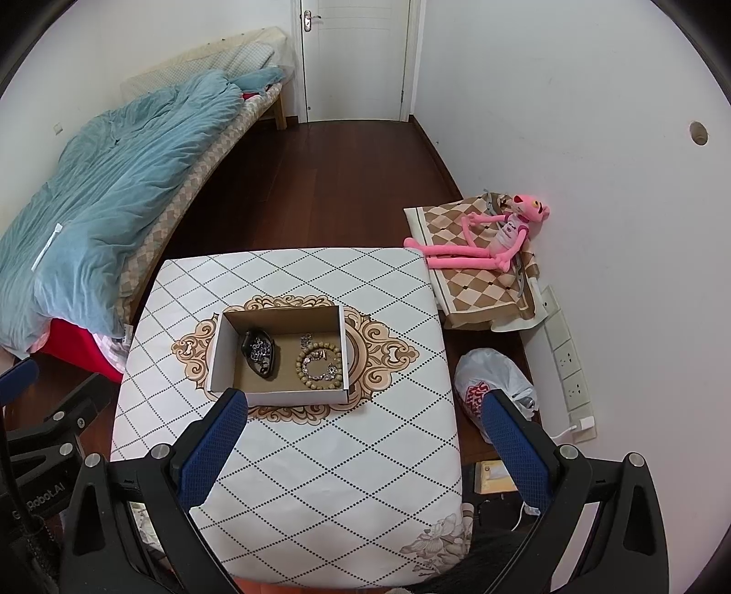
Would you say the white plastic bag @ (496, 382) is behind the spot at pixel (305, 86), depth-wise, from the camera's view? -> No
How far is the spot at pixel (406, 289) from where the picture was taken, in centimeters? No need to be exact. -> 49 cm
At what distance from the camera does the spot at pixel (522, 384) appear, in centimeters? No need to be exact. -> 66 cm
How far into the scene is the spot at pixel (369, 183), counting from the camera, in centimeters? No need to be exact. -> 144 cm
Depth to the spot at pixel (516, 289), please. Report lengths in centimeters. No need to be exact. -> 78 cm
The white plastic bag @ (496, 382) to the spot at pixel (516, 289), how far, in centimeters? No need to be exact. -> 30 cm
Find the depth of the spot at pixel (395, 168). Report lengths in centimeters. No need to be exact. -> 155 cm
how far apart the spot at pixel (406, 289) and the spot at pixel (305, 86)
Report lengths in centimeters. No need to be exact. -> 219 cm
